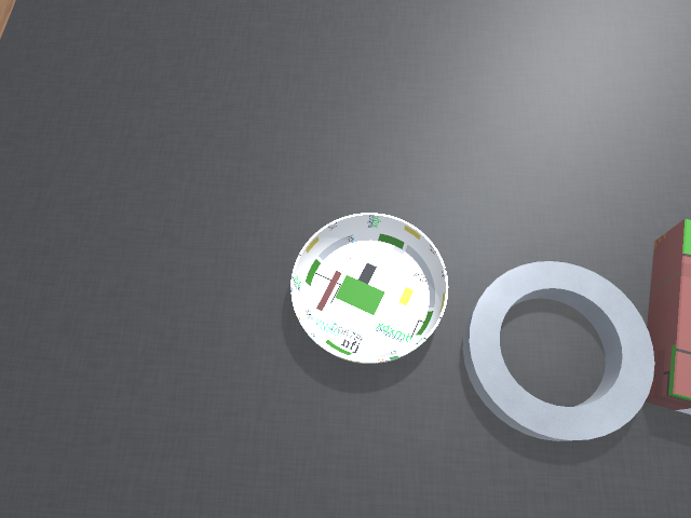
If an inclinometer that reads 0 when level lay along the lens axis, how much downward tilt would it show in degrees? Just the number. 69
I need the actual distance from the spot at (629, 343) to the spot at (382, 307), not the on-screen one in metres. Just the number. 0.16
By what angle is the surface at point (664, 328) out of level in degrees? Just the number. 90
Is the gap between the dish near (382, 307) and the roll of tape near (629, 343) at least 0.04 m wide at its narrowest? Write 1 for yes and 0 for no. 0
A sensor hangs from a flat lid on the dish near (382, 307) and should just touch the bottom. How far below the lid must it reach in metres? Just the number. 0.03
